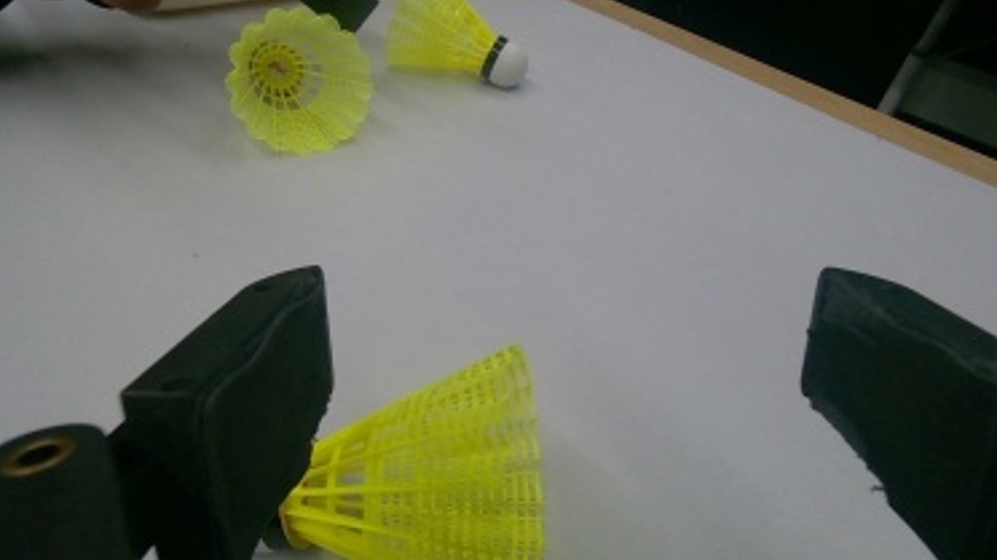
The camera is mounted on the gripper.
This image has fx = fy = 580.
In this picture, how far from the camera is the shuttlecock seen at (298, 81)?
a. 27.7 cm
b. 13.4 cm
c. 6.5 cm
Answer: a.
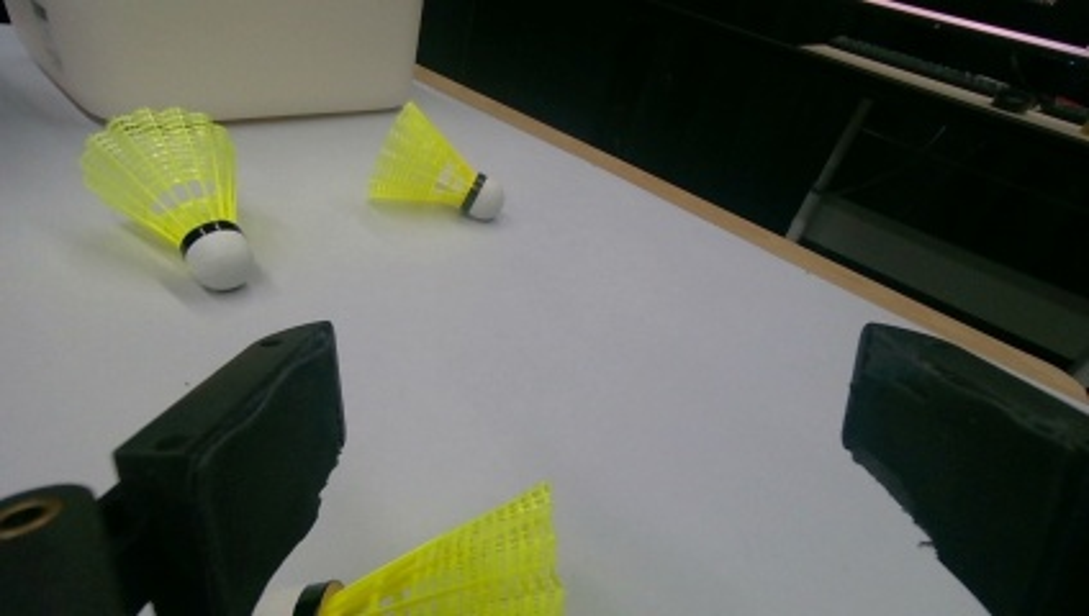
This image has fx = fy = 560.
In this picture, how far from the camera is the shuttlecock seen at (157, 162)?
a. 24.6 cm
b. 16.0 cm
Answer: a.
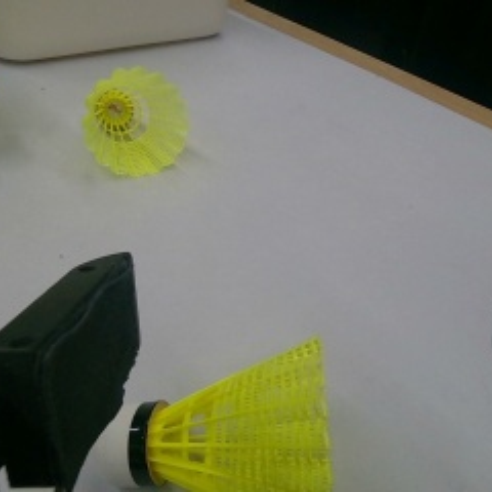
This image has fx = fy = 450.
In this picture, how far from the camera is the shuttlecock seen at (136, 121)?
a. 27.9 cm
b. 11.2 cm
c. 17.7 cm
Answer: a.
